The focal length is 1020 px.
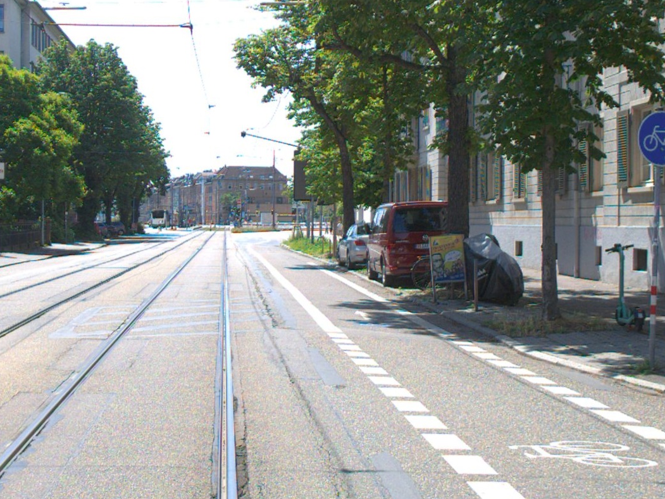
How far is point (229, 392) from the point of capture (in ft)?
31.3

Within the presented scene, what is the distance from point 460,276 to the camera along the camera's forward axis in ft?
67.1

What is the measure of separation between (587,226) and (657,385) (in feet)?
52.0

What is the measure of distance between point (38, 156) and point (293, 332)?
131 ft

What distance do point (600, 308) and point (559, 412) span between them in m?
10.3

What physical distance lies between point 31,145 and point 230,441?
158ft

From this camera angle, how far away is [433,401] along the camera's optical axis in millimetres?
9100

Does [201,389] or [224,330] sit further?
[224,330]

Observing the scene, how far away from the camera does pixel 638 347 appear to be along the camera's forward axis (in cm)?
1366

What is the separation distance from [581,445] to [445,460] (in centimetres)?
125

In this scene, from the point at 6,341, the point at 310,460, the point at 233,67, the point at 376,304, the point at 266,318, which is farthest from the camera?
the point at 233,67

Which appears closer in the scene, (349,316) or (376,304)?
(349,316)

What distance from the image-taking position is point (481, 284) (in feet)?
65.6

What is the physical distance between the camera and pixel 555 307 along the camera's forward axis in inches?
754

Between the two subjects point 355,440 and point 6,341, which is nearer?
point 355,440

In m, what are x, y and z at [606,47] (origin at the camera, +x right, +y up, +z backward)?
(4.00, 2.83, -15.27)

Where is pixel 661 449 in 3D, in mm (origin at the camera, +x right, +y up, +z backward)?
(2323, -1348, -7530)

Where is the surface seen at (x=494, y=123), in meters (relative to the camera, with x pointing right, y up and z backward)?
(2.46, 1.83, -15.81)

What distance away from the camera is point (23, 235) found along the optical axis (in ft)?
182

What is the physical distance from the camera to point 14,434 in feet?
23.8

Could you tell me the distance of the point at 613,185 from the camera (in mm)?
25538

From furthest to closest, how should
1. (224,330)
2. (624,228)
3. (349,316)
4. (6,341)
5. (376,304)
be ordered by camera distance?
(624,228) > (376,304) > (349,316) > (224,330) > (6,341)

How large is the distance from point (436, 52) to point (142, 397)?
14.3 m
